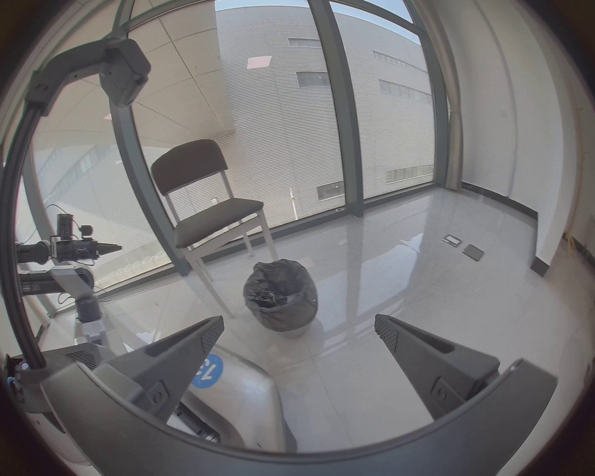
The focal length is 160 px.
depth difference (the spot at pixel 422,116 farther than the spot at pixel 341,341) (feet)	2.3
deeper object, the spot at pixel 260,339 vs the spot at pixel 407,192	spot at pixel 407,192
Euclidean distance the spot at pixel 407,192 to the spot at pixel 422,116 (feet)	3.1
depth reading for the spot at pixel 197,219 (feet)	2.1
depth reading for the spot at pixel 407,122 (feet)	4.0
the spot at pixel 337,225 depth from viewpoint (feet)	4.1
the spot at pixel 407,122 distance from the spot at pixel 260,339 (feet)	7.1
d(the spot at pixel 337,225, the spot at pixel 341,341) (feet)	2.9
